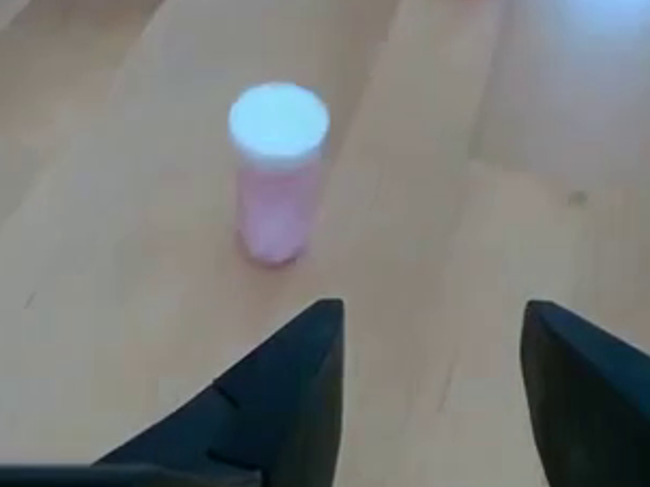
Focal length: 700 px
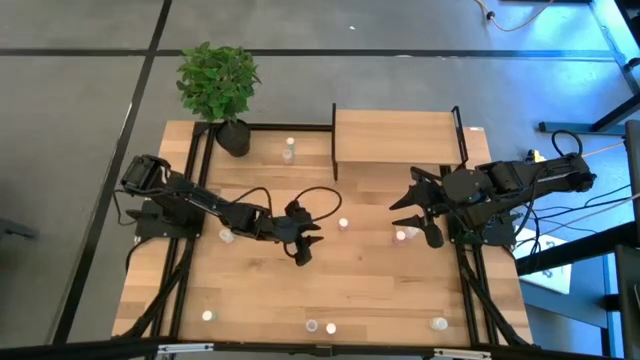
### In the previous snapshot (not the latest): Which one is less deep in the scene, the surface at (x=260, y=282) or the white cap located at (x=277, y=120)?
white cap located at (x=277, y=120)

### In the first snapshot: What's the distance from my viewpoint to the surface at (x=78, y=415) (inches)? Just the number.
8.0

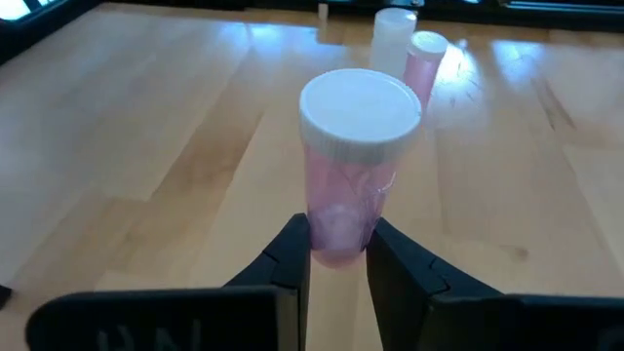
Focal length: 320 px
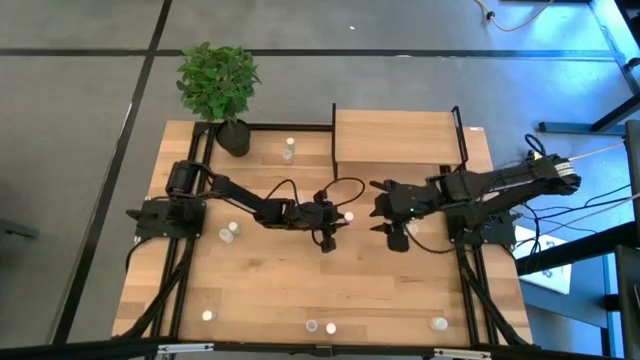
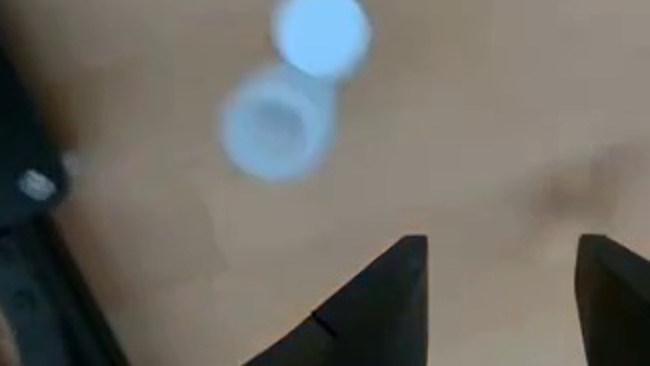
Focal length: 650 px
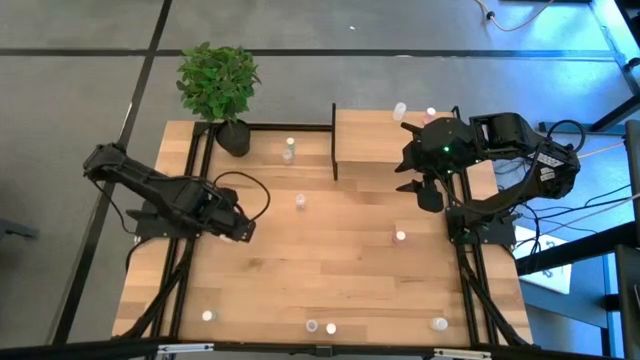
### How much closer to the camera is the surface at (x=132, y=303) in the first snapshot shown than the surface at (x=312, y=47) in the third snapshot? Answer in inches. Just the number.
4.7

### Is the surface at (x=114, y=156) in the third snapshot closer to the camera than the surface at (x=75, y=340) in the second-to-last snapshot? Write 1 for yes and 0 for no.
1

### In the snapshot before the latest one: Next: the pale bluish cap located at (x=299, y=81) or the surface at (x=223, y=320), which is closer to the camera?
pale bluish cap located at (x=299, y=81)

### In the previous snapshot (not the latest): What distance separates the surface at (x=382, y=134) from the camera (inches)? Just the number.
10.2

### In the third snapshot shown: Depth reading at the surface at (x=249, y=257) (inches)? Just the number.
7.1

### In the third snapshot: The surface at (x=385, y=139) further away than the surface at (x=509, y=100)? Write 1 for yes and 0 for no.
0

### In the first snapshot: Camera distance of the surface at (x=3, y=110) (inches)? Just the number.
10.1

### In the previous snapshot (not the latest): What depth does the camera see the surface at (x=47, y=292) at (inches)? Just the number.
10.7

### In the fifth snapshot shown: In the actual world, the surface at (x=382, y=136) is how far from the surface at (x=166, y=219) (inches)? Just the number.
3.7

